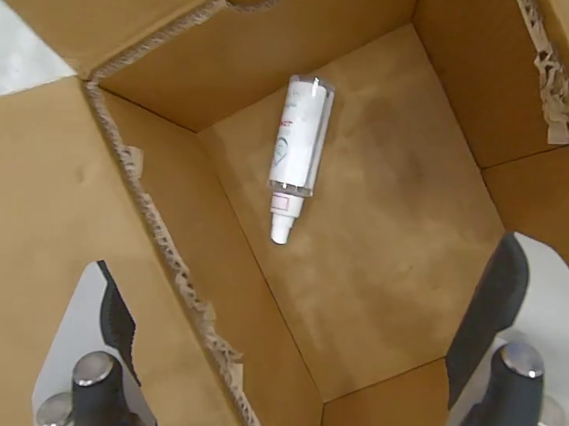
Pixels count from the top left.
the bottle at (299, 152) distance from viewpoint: 0.322 metres
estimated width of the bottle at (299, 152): 0.039 metres
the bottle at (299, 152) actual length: 0.148 metres
